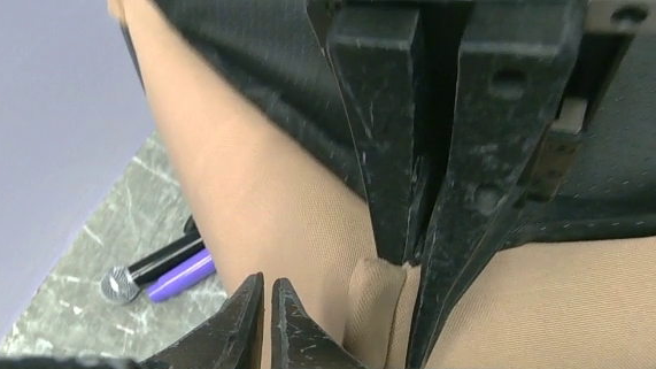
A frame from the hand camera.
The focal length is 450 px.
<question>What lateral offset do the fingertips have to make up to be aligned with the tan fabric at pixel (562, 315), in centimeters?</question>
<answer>10.8 right</answer>
